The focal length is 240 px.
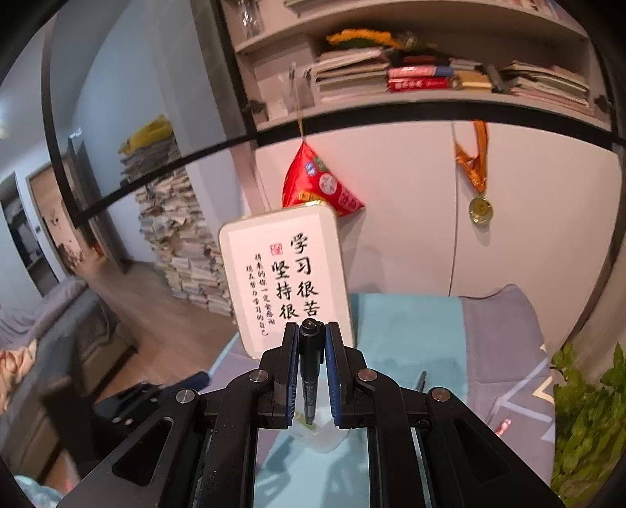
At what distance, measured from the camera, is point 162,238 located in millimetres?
1246

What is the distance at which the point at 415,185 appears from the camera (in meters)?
0.491

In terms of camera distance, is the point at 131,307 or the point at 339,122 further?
the point at 131,307

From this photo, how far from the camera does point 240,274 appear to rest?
1.237 feet

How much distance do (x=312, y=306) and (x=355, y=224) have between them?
0.332 m

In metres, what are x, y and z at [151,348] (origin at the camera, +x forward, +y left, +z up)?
(1.239, 1.024, -0.524)

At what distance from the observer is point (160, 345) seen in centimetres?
125.4

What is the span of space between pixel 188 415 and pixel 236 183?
658mm

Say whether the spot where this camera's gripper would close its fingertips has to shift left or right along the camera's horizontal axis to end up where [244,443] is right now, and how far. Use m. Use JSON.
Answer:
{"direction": "left", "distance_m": 0.018}

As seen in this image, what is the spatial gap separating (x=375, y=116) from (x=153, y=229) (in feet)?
4.366

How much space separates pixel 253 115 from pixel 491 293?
0.842m

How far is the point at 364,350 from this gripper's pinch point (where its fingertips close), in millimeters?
275

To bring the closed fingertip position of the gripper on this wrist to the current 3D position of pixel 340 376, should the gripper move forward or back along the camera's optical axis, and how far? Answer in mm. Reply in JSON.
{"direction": "back", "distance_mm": 51}

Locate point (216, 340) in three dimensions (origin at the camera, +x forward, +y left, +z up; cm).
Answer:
(120.5, 51.9, -40.1)

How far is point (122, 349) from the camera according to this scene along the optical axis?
109.9 cm

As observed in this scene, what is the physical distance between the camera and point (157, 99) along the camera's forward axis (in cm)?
47.8

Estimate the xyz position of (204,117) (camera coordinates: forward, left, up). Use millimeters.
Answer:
(522, 292, 413)

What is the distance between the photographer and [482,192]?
1.343 feet

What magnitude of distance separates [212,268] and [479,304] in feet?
3.656

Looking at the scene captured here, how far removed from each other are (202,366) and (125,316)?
1220 millimetres

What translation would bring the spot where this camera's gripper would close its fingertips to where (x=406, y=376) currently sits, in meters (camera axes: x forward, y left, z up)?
(0.180, -0.139, -0.125)

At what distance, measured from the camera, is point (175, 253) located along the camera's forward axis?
1.282 metres

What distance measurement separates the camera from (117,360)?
1.069 meters

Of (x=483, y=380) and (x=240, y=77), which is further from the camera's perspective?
(x=240, y=77)

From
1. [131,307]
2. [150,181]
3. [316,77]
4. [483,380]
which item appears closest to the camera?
[483,380]

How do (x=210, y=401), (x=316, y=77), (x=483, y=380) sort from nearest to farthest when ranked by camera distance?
(x=210, y=401)
(x=483, y=380)
(x=316, y=77)
